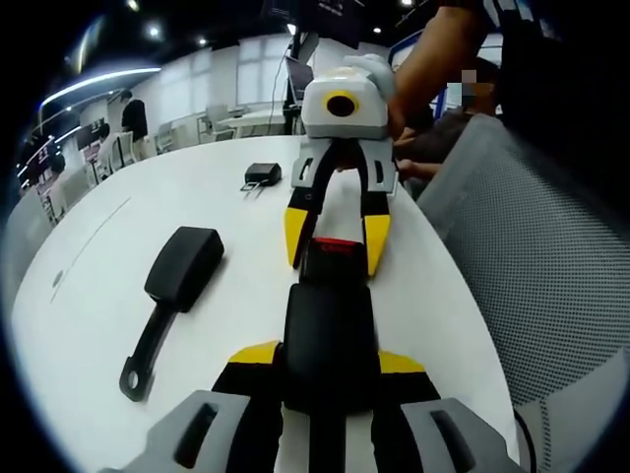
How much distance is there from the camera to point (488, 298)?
163 millimetres

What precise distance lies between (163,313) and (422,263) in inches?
9.03

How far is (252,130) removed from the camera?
198.9 cm

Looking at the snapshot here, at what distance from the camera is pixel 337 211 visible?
245mm

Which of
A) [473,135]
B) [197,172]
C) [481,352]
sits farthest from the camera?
[197,172]

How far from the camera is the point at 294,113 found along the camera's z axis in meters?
0.75

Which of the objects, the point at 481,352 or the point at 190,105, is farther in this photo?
the point at 190,105

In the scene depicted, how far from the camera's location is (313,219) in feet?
0.60

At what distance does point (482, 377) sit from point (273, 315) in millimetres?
163

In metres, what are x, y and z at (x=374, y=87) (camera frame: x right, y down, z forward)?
(0.040, -0.134, 0.127)

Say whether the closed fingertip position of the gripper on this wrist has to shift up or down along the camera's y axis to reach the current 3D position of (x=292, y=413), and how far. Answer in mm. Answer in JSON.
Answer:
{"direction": "down", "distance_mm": 31}

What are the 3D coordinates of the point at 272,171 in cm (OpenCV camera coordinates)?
(-7.9, -11.9, 28.8)

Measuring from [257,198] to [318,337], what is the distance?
0.22 m

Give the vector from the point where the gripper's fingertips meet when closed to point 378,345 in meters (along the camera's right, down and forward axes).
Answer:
(0.031, 0.003, 0.009)

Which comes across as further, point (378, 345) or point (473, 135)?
point (473, 135)

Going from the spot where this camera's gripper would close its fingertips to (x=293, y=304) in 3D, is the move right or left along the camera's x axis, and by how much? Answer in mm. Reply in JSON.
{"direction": "left", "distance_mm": 21}

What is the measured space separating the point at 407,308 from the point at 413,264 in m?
0.05

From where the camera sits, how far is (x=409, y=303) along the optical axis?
5.94 inches

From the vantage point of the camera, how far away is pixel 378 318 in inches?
5.53

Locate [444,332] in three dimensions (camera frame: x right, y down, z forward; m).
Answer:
(0.089, 0.061, 0.130)

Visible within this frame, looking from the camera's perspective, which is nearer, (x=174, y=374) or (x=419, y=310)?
(x=174, y=374)

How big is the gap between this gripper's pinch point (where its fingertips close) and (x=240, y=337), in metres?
0.06

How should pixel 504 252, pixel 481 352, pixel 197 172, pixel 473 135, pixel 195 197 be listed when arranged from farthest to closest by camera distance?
pixel 197 172 > pixel 195 197 > pixel 473 135 > pixel 504 252 > pixel 481 352

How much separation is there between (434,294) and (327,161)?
158 mm

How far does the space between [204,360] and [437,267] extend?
8.28 inches

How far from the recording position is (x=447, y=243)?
0.24m

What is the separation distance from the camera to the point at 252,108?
2887 mm
